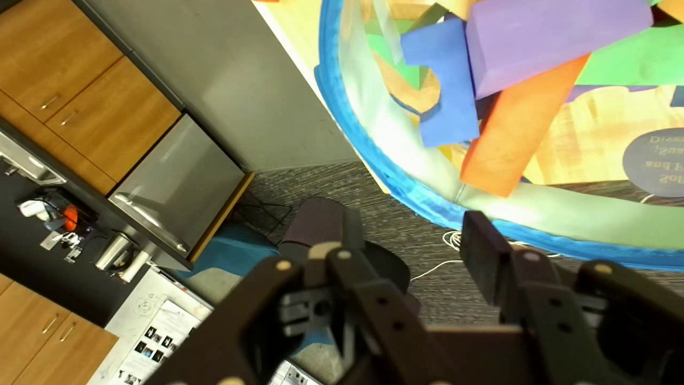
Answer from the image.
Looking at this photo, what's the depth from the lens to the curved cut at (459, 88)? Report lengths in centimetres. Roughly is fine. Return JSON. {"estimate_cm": 25}
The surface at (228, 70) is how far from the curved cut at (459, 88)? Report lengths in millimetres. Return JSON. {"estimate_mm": 1945}
